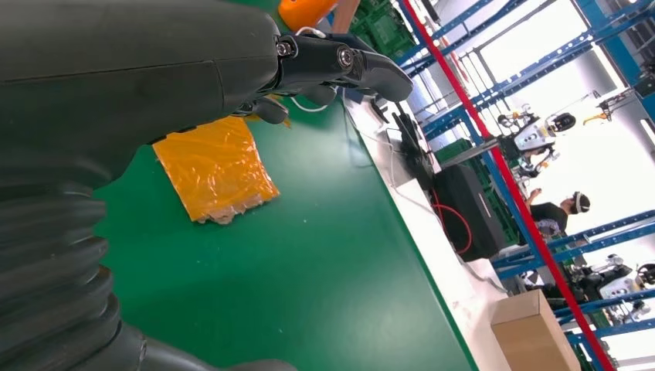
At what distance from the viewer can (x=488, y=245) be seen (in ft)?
2.607
